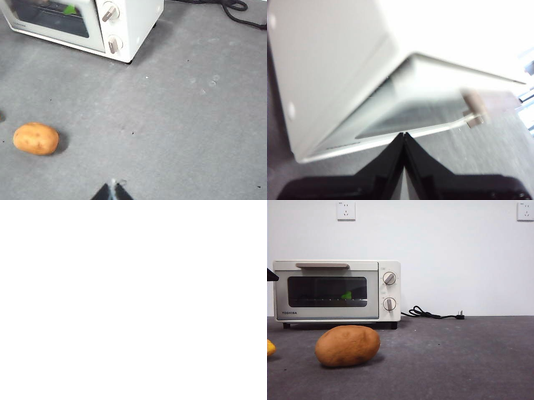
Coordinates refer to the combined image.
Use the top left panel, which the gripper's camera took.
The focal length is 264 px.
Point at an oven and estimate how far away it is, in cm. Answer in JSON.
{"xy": [97, 22], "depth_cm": 54.8}
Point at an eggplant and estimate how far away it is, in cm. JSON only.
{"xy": [71, 9], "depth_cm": 58.5}
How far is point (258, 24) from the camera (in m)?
0.66
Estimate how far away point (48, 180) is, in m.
0.52
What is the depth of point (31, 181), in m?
0.52
